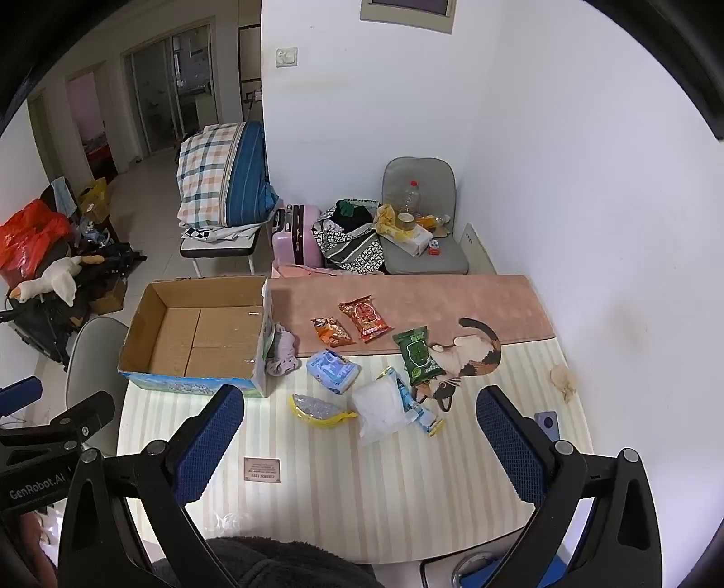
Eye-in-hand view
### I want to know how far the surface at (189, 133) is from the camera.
Roughly 116.0 inches

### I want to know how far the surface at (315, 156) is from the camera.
Roughly 47.0 inches

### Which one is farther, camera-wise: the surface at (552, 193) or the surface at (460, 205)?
The surface at (460, 205)

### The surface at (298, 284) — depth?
Roughly 29.0 inches

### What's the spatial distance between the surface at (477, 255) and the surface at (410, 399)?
Roughly 35.0 inches

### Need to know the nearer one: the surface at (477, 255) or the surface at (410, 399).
The surface at (410, 399)

